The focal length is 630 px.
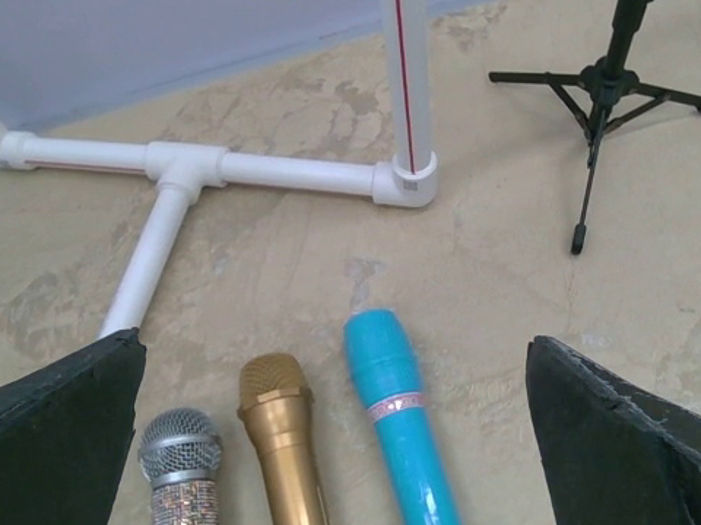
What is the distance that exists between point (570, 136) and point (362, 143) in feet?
0.57

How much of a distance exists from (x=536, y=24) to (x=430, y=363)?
354 millimetres

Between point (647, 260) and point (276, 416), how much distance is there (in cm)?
28.7

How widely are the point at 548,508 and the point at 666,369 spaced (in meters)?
0.12

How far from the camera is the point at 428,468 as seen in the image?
1.216ft

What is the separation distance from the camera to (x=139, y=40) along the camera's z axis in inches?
22.91

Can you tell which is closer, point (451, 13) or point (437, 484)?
point (437, 484)

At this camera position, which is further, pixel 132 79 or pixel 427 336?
pixel 132 79

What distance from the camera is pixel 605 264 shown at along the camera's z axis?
17.91 inches

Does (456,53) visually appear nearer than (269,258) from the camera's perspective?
No

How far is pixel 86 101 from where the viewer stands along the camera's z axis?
61.4cm

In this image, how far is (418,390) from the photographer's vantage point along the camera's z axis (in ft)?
1.29

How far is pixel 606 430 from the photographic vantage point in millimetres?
99

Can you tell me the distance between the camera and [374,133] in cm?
54.2

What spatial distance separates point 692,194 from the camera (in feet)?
1.55

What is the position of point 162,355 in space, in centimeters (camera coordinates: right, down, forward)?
(-13.7, 6.7, 46.4)

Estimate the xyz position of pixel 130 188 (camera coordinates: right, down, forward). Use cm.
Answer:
(-18.9, -6.4, 54.5)
